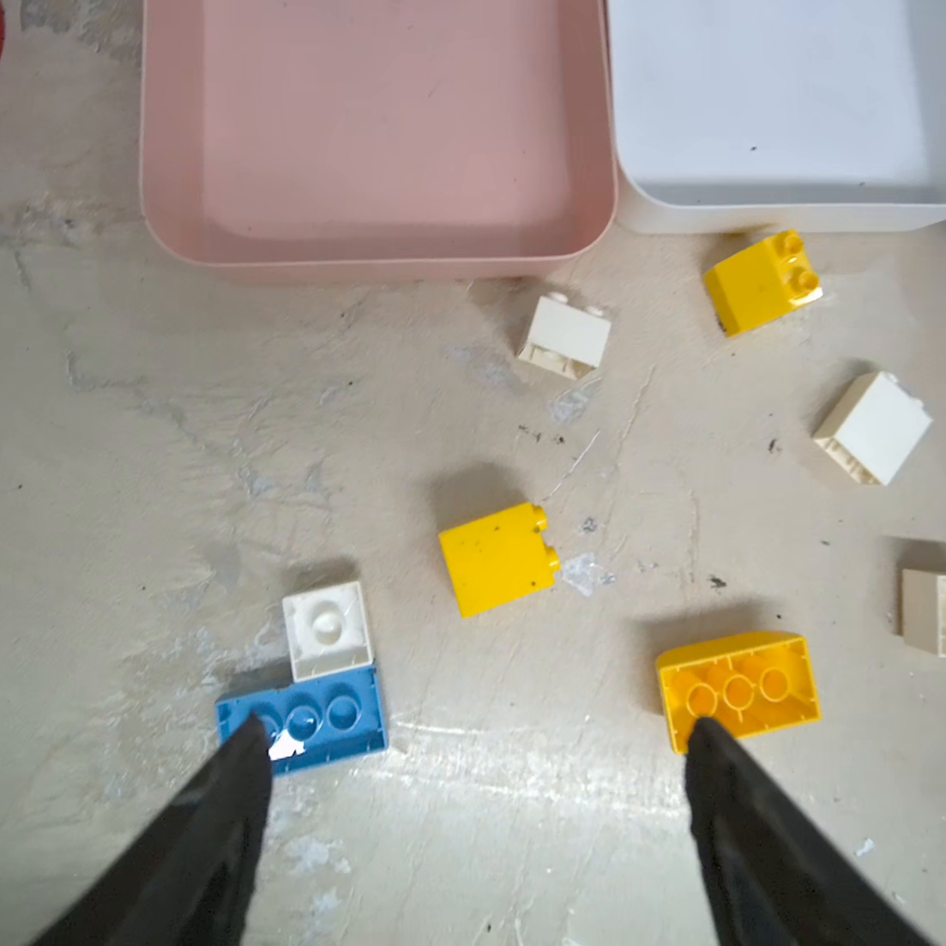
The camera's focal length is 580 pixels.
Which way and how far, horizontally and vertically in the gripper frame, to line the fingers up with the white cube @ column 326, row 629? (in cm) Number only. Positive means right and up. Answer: [-5.9, -9.0]
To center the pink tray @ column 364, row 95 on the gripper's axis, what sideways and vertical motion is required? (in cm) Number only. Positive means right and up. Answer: [-4.8, 9.1]
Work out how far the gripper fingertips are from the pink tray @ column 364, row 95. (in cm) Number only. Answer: 26.3
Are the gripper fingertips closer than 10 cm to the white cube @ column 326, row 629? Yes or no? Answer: No
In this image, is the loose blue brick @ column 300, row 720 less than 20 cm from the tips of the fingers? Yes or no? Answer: Yes
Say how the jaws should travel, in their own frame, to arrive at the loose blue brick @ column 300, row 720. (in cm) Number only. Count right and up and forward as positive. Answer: [-6.9, -12.0, 9.6]
